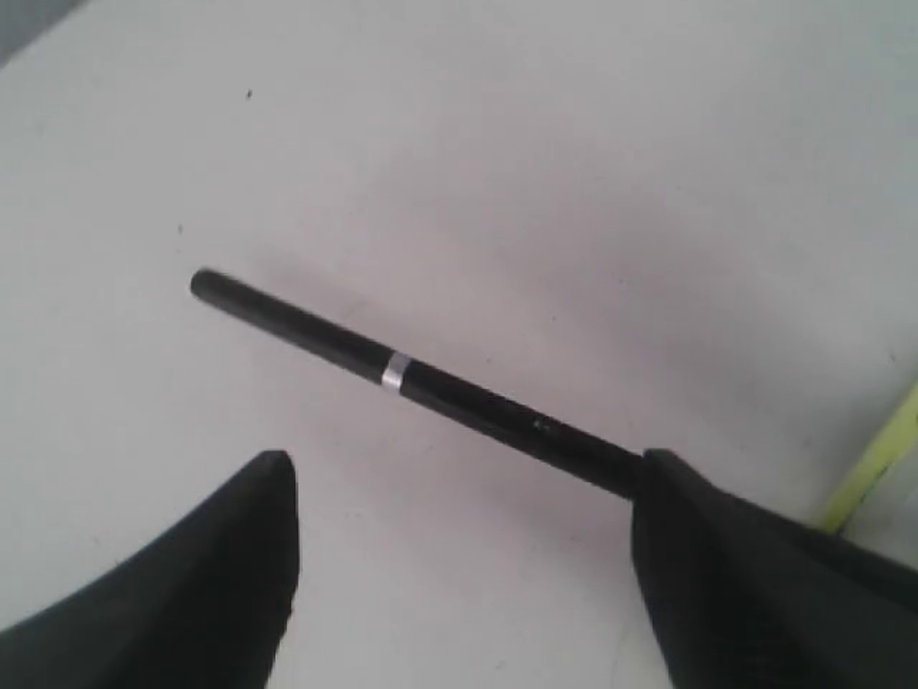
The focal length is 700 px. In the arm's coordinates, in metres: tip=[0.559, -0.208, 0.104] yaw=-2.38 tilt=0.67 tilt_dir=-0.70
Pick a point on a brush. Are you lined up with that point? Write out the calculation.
Brush: at (461, 398)
Going straight down, the gripper lands at: (486, 513)
Gap right in the image ≈ -0.004 m
Gap up in the image ≈ 0.026 m
Image right, in the arm's axes = (cos(yaw), sin(yaw)) = (cos(-2.38), sin(-2.38)) = (-0.724, -0.690)
Image up, in the arm's axes = (-sin(yaw), cos(yaw)) = (0.690, -0.724)
Move = gap right × image right + gap up × image up = -0.004 × (-0.724, -0.690) + 0.026 × (0.690, -0.724) = (0.021, -0.016) m
Goal = tip + move = (0.559, -0.208) + (0.021, -0.016) = (0.580, -0.224) m
Distance to move = √(0.021² + (-0.016)²) = 0.026 m
Lined up (within 0.02 m)? 0.026 ≥ 0.02, so no
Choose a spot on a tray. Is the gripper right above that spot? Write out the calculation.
Tray: at (871, 462)
Going straight down, the gripper lands at: (486, 513)
Gap right in the image ≈ 0.101 m
Gap up in the image ≈ 0.013 m
Image right, in the arm's axes = (cos(yaw), sin(yaw)) = (cos(-2.38), sin(-2.38)) = (-0.724, -0.690)
Image up, in the arm's axes = (-sin(yaw), cos(yaw)) = (0.690, -0.724)
Move = gap right × image right + gap up × image up = 0.101 × (-0.724, -0.690) + 0.013 × (0.690, -0.724) = (-0.064, -0.079) m
Goal = tip + move = (0.559, -0.208) + (-0.064, -0.079) = (0.495, -0.287) m
Distance to move = √((-0.064)² + (-0.079)²) = 0.102 m
Lined up (within 0.02 m)? 0.102 ≥ 0.02, so no
